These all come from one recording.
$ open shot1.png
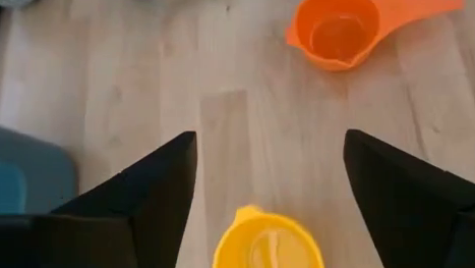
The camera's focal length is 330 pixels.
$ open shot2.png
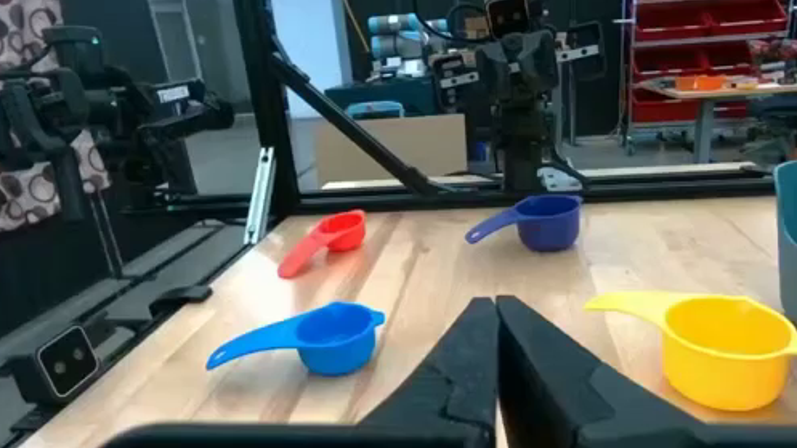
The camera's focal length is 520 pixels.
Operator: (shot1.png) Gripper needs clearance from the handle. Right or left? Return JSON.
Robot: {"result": "left"}
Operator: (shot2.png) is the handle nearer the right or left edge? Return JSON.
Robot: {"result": "left"}
